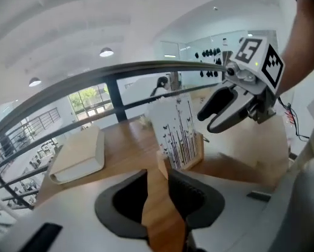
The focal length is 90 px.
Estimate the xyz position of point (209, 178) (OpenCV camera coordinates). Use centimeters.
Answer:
(4.3, 4.4, 6.5)

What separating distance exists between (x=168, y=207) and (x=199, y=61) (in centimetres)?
434.6

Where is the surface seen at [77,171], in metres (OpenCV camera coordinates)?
(-0.196, 0.114, 0.172)

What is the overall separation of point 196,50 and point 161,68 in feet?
12.887

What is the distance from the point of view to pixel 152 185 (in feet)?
0.527

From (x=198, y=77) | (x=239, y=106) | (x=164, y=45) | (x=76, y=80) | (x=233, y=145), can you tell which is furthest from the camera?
(x=198, y=77)

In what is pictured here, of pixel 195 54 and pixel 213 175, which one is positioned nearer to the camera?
pixel 213 175

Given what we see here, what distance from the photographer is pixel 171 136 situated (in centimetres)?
14.6

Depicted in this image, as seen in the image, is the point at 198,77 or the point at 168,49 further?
the point at 198,77

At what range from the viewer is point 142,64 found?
0.464m

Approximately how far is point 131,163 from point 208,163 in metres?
0.181

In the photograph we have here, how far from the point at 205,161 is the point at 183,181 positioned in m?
0.147

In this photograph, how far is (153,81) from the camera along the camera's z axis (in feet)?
6.648

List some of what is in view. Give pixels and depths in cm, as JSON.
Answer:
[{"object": "stand", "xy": [200, 147], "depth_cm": 17.5}]

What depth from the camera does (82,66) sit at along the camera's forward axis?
11.634 feet

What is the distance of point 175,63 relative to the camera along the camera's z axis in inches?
22.18

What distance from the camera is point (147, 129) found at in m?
0.349

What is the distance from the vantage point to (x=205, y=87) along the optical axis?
2.841 feet
